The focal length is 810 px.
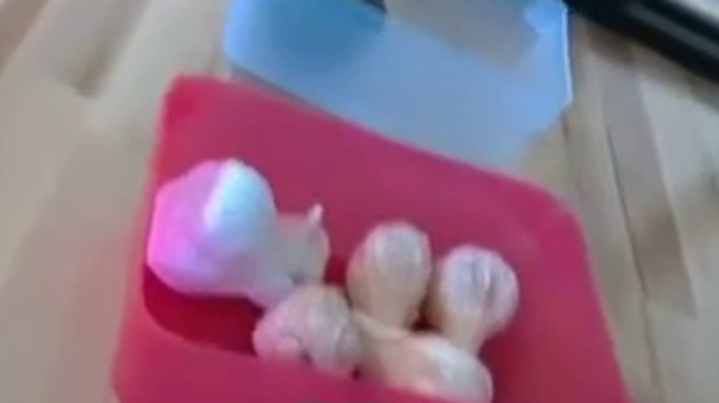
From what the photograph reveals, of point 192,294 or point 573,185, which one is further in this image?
point 573,185

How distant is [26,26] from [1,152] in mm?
88

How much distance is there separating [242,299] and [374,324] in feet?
0.183

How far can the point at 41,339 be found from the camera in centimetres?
28.0

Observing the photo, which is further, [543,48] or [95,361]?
[543,48]

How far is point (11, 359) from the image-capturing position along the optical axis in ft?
0.883

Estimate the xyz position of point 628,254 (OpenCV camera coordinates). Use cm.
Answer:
(15.6, 3.3, 49.4)

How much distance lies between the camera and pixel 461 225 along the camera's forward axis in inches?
14.46

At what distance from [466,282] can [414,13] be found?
248mm

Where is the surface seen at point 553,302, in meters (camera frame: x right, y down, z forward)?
(0.082, 0.044, 0.352)

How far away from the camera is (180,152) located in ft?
1.066

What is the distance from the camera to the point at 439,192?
1.178 feet

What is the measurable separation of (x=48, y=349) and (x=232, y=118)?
0.115 meters

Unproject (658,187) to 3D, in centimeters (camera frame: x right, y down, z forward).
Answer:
(19.6, -0.7, 56.4)

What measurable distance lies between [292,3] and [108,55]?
0.312ft

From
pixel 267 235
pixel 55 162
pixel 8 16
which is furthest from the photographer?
pixel 8 16

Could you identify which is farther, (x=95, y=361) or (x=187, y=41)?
(x=187, y=41)

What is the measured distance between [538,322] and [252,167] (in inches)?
5.50

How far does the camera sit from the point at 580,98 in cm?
60.0

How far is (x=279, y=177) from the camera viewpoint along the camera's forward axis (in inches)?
13.44

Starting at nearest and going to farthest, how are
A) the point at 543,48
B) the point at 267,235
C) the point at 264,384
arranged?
the point at 264,384 → the point at 267,235 → the point at 543,48

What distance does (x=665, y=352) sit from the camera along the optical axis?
0.446 metres

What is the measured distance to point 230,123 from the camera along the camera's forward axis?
1.066 feet
